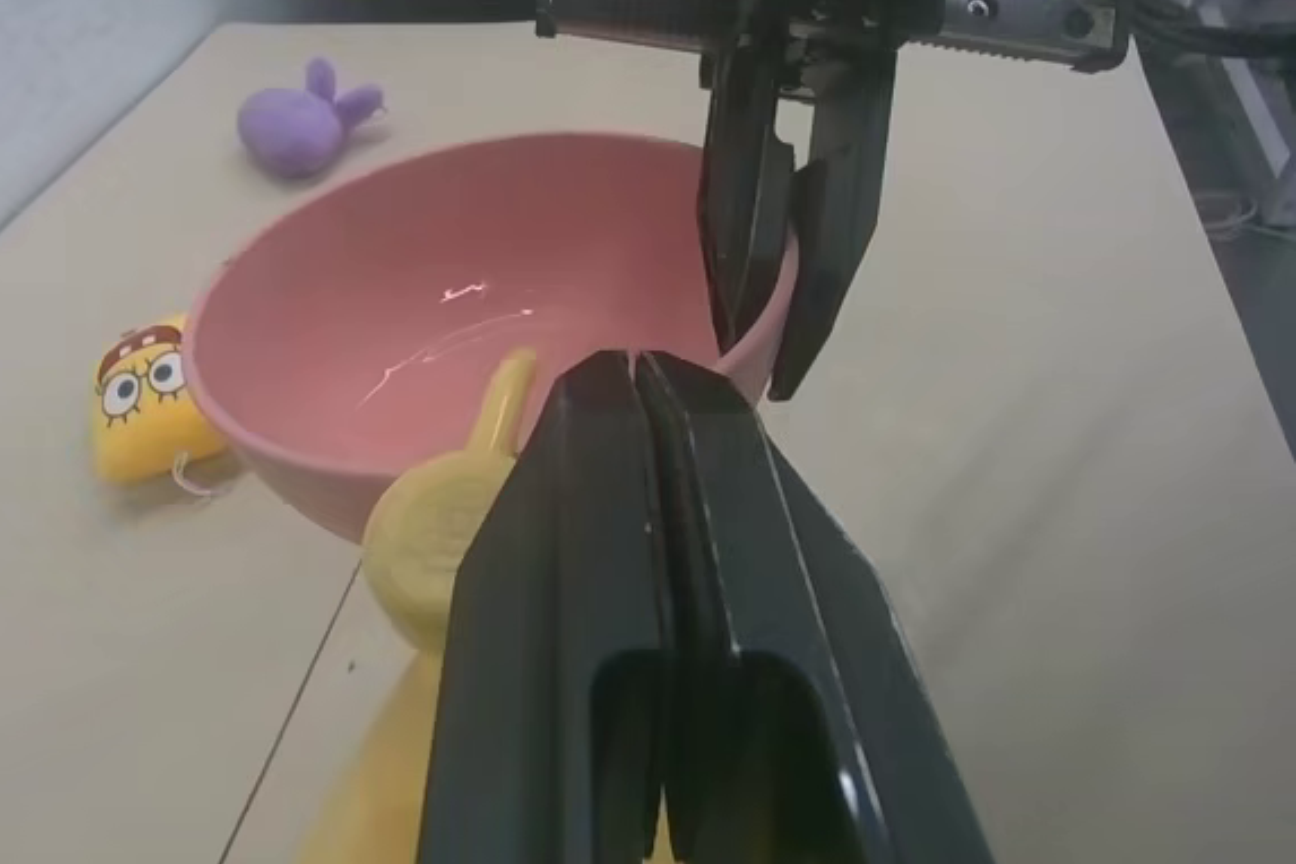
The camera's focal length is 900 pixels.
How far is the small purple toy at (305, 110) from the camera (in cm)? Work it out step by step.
Real span ≈ 5.3 cm
Edges: (284, 89), (343, 148)
Span in pixels = √((343 - 284)² + (148 - 89)²) = 83 px
Depth = focal length × real span / span in pixels = 900 × 5.3 / 83 = 57.5 cm
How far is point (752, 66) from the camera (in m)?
0.163
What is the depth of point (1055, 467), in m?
0.345
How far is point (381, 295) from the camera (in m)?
0.232
